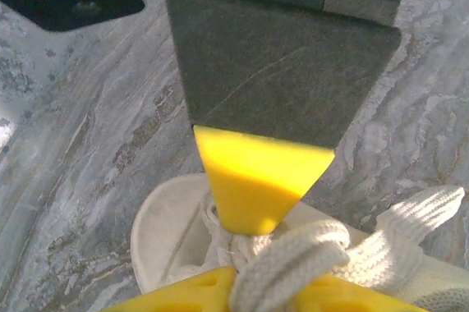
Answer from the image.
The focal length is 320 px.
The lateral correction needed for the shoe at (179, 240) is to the left.
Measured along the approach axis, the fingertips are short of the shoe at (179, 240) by 2.5 in.
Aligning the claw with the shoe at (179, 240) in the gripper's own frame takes 1.7 in left and 1.4 in down.
